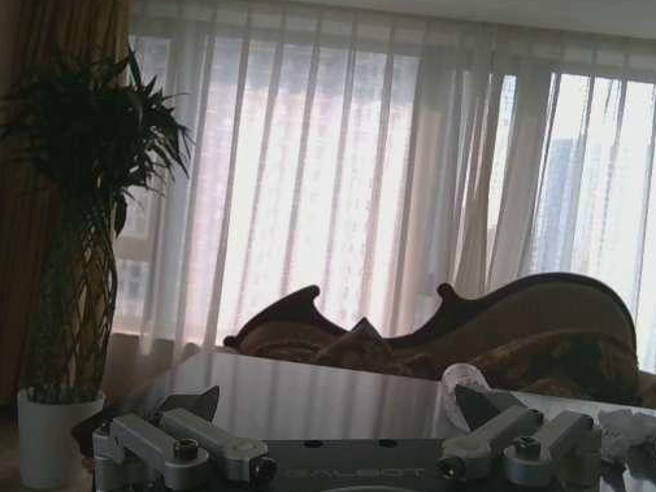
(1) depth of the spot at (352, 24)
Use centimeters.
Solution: 277.3 centimeters
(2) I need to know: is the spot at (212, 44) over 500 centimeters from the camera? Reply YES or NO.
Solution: NO
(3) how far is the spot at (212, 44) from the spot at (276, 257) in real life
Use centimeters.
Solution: 118.5 centimeters
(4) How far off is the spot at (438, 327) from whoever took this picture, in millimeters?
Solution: 2120 millimeters
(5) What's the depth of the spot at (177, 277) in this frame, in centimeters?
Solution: 273.5 centimeters
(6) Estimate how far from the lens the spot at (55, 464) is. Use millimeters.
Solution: 1876 millimeters
